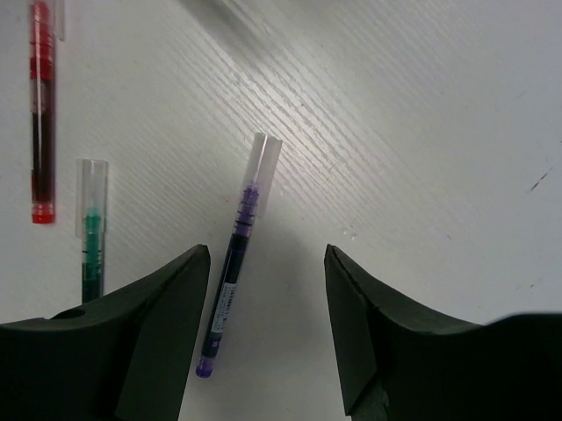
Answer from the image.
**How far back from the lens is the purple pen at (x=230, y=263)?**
0.190 meters

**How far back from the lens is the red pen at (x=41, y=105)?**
0.178 meters

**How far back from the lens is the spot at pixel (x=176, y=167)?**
0.188 meters

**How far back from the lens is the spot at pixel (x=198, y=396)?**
0.203 meters

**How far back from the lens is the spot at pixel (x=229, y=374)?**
0.203 meters

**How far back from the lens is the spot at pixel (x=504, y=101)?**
0.194 meters

